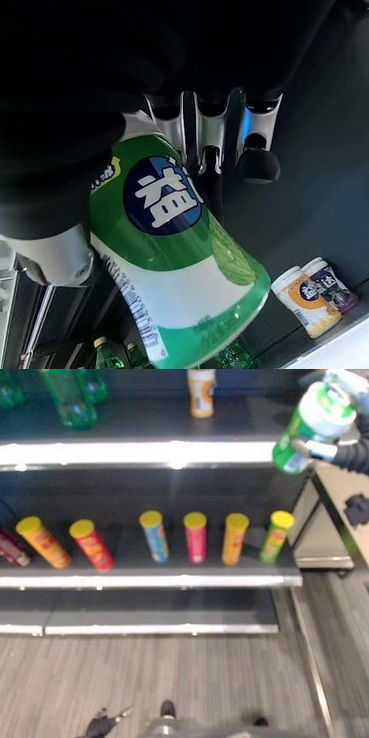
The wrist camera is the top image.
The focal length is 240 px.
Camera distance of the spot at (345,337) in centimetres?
Estimated at 21.0 cm.
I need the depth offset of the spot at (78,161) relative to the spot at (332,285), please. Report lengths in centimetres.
Close to -30.1 cm.
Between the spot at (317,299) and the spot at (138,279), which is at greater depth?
the spot at (317,299)
